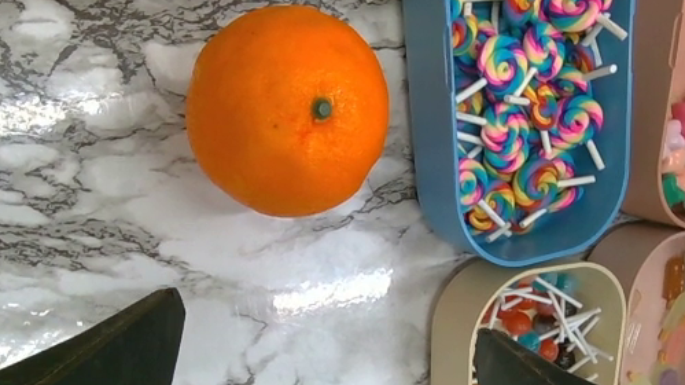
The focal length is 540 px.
The span of the orange from edge to edge is 70mm.
In the depth comparison of the blue tray and the orange, the closer one is the orange.
